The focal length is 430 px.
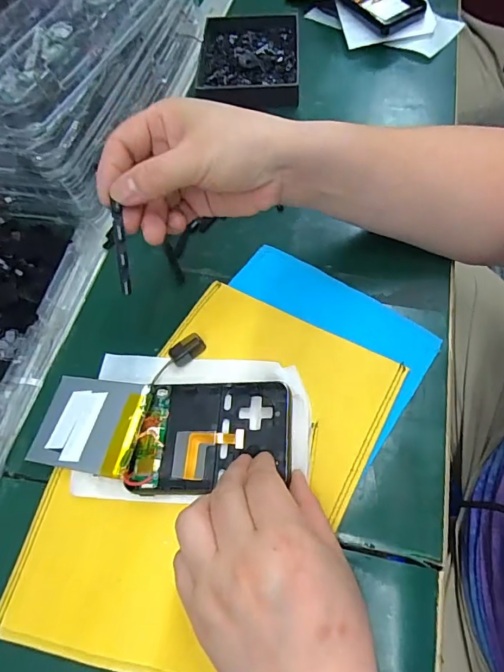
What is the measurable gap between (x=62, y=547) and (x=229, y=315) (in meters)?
0.188

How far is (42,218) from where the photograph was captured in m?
0.427

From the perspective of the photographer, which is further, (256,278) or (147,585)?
(256,278)

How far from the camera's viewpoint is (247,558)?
0.201 meters

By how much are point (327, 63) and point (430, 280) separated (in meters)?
0.326

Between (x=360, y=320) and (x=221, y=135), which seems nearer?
(x=221, y=135)

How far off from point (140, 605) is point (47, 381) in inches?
7.10

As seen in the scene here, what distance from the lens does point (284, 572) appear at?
0.648 ft

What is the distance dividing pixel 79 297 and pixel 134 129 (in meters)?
0.161

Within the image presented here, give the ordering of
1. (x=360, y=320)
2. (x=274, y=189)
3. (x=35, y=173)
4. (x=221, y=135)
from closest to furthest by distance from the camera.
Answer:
(x=221, y=135) → (x=274, y=189) → (x=360, y=320) → (x=35, y=173)

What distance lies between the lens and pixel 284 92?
17.77 inches

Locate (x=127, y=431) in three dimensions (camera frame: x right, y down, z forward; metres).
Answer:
(-0.079, 0.061, 0.293)

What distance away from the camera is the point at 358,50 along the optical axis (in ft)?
1.604

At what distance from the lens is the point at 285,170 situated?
27.6cm

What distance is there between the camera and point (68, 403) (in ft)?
1.056

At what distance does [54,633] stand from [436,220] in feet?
1.185

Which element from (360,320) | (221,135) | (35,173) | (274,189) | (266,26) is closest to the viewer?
(221,135)

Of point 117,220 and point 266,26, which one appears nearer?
point 117,220

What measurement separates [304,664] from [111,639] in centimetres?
12.8

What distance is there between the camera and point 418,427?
291mm

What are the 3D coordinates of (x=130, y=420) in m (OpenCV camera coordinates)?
(-0.078, 0.055, 0.296)

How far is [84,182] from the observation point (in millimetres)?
391

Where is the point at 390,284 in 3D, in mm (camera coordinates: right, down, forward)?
(116, -43, 346)
